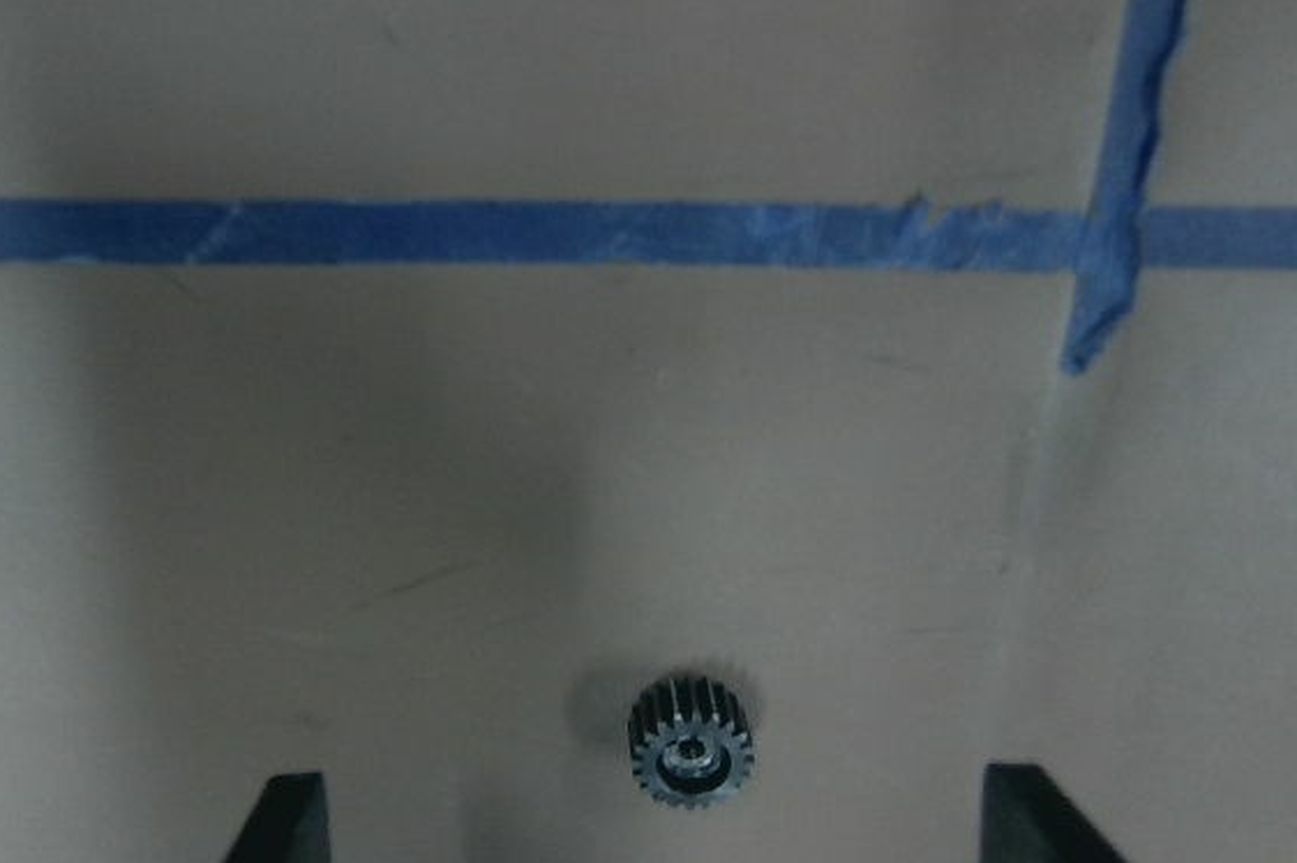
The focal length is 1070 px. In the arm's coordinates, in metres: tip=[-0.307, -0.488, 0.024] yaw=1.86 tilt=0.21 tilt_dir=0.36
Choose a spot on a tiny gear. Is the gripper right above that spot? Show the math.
Tiny gear: pixel (688, 725)
Going straight down, the gripper lands at: (631, 664)
Gap right in the image ≈ 0.010 m
Gap up in the image ≈ -0.006 m
Image right, in the arm's axes = (cos(yaw), sin(yaw)) = (cos(1.86), sin(1.86)) = (-0.285, 0.958)
Image up, in the arm's axes = (-sin(yaw), cos(yaw)) = (-0.958, -0.285)
Move = gap right * image right + gap up * image up = 0.010 * (-0.285, 0.958) + (-0.006) * (-0.958, -0.285) = (0.003, 0.011) m
Target = tip + move = (-0.307, -0.488) + (0.003, 0.011) = (-0.304, -0.477) m
Length of the move = sqrt(0.003^2 + 0.011^2) = 0.011 m
Lined up (within 0.02 m)? 0.011 < 0.02, so yes
